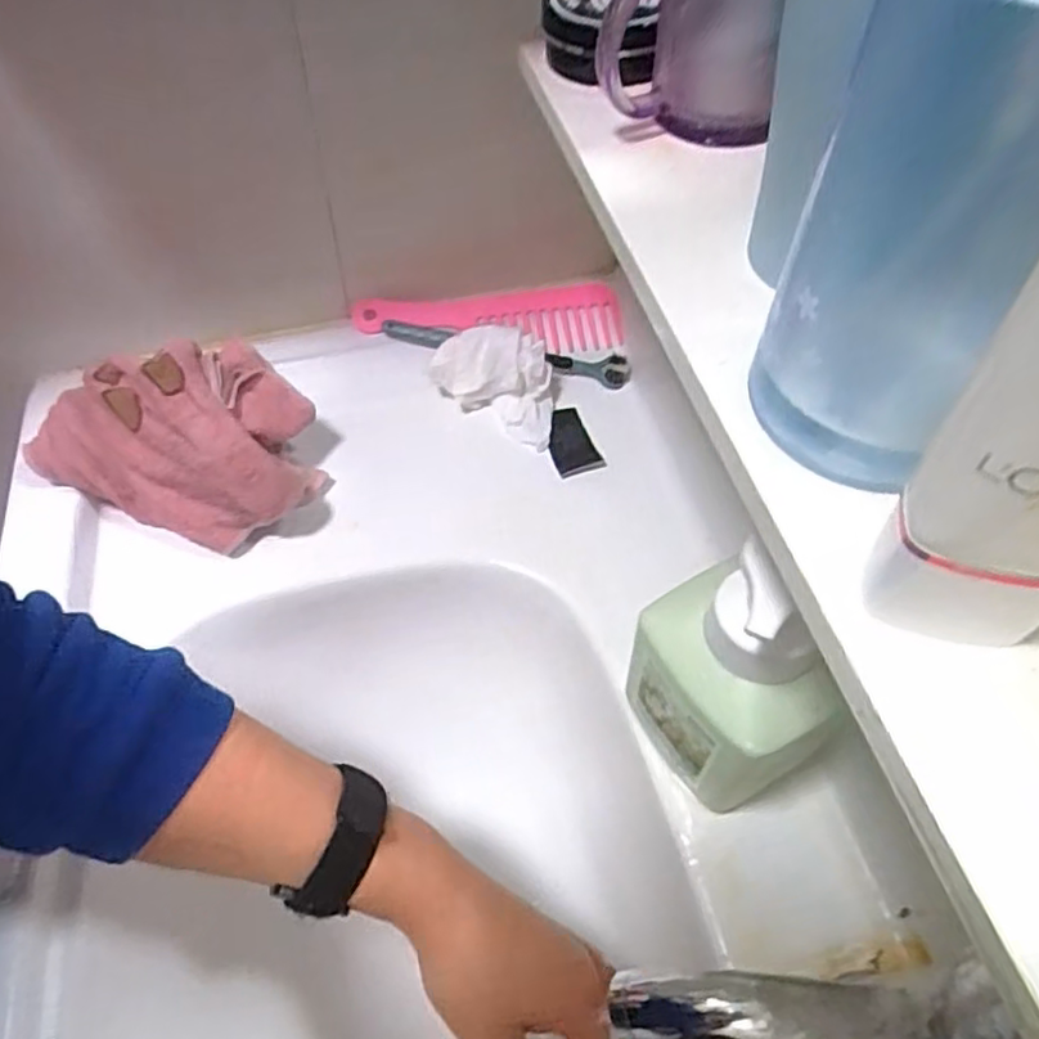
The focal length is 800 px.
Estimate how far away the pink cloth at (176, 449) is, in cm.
55.0
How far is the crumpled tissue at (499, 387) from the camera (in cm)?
58.9
